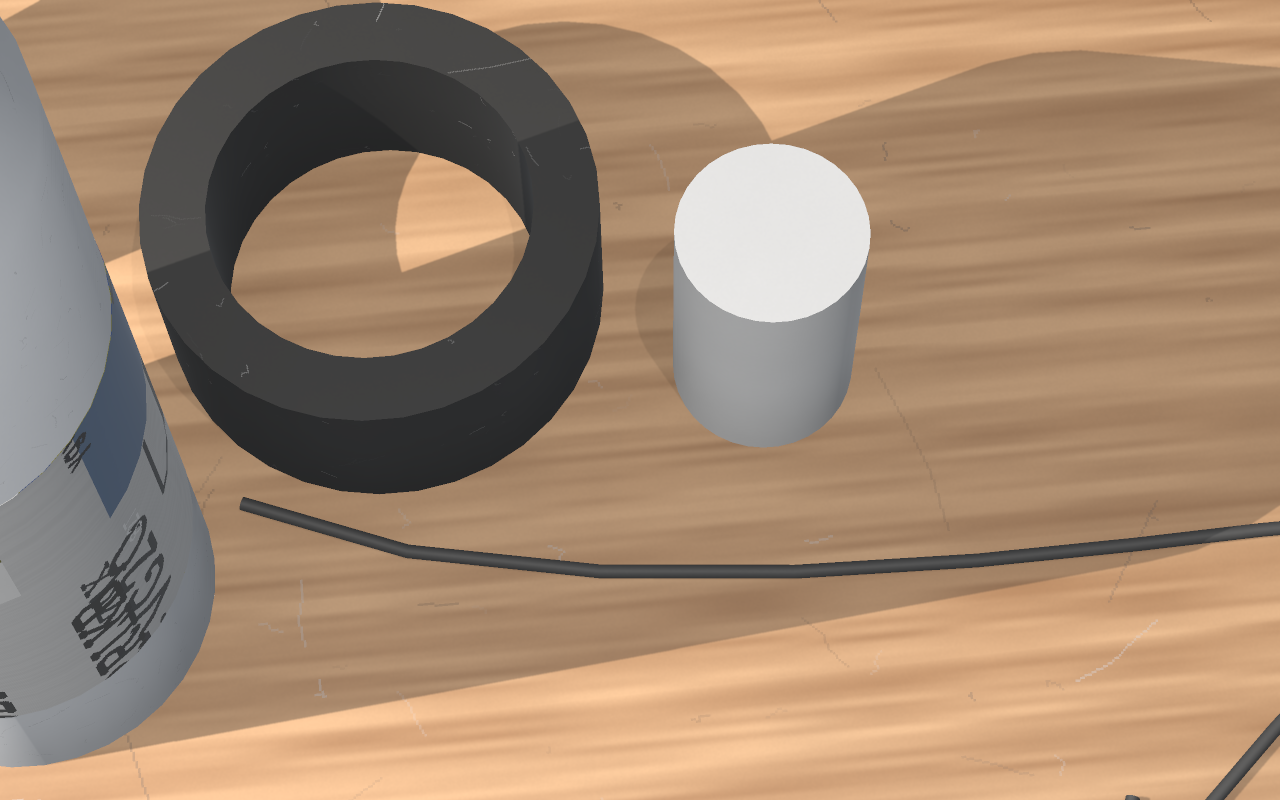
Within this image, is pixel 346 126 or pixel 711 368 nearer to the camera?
pixel 711 368

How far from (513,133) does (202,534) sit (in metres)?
0.118

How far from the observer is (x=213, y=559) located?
762 millimetres

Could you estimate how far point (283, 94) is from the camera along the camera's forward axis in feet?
2.497

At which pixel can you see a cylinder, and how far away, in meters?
(767,293), 0.706 meters

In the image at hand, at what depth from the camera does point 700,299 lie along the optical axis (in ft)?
2.327

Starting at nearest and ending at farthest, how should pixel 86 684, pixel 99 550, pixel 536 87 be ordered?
pixel 99 550, pixel 86 684, pixel 536 87

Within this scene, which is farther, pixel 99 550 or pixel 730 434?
pixel 730 434

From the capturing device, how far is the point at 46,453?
1.979ft

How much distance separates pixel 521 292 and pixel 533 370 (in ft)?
0.060

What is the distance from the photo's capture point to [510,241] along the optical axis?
0.795 metres

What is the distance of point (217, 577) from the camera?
763 millimetres

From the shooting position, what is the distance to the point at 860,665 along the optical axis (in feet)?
2.473

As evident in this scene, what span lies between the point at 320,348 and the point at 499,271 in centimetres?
4.8

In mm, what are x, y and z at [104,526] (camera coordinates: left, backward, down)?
(108, -651, 26)

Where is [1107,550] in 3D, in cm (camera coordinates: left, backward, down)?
(-11.0, -76.1, 3.6)

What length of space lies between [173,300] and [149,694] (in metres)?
0.090

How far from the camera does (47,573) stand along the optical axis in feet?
2.114
